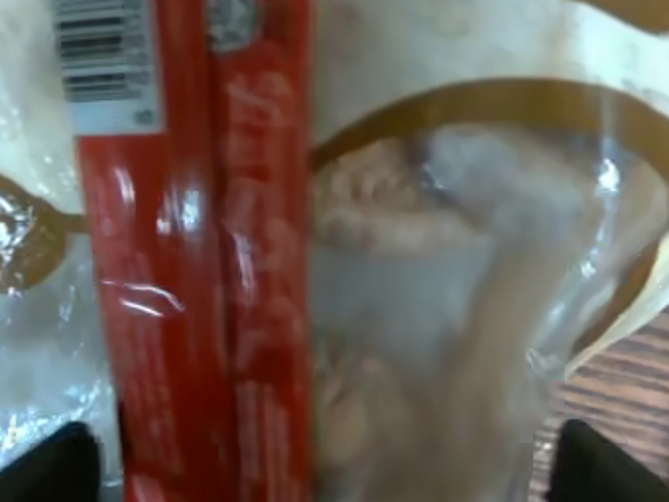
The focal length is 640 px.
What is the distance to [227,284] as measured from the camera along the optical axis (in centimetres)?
7.6

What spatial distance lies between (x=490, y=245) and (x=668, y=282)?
0.038 m

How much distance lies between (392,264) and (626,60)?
3.7 centimetres

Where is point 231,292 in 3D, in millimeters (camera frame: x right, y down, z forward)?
(-12, 5, 76)

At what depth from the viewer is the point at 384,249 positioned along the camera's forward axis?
8.2 centimetres

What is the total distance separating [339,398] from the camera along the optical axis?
85 mm

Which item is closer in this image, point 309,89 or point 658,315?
point 309,89

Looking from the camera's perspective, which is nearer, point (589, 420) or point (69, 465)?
point (69, 465)

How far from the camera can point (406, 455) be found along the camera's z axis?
3.47 inches

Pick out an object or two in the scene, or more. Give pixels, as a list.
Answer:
- clear-and-cream plastic snack pouch [471, 251]

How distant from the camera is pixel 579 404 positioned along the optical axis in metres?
0.122

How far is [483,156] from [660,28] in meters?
0.025

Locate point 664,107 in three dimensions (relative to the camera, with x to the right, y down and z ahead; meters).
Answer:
(0.039, -0.017, 0.076)

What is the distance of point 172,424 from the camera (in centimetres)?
8.1

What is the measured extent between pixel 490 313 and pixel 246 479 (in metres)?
0.038

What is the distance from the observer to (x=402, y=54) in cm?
7.4

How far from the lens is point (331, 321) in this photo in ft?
0.275

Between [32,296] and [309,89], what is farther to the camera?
[32,296]
